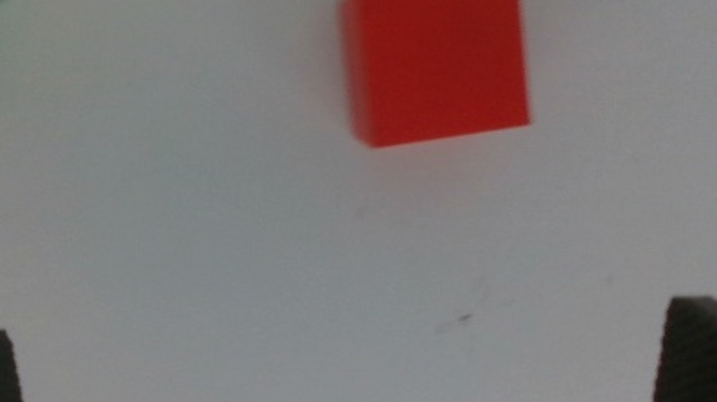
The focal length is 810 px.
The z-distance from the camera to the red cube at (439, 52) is 0.244 metres.
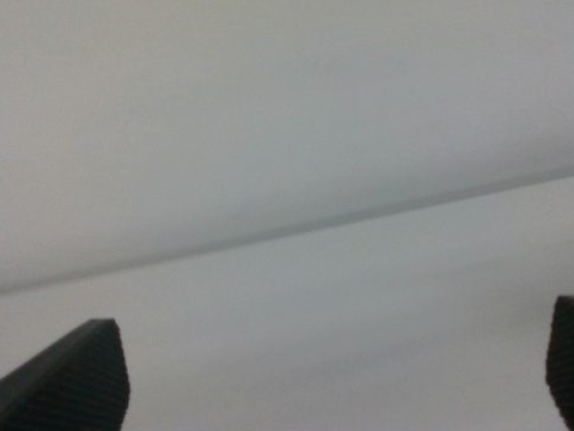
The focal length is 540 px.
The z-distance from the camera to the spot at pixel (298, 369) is 0.433 metres.
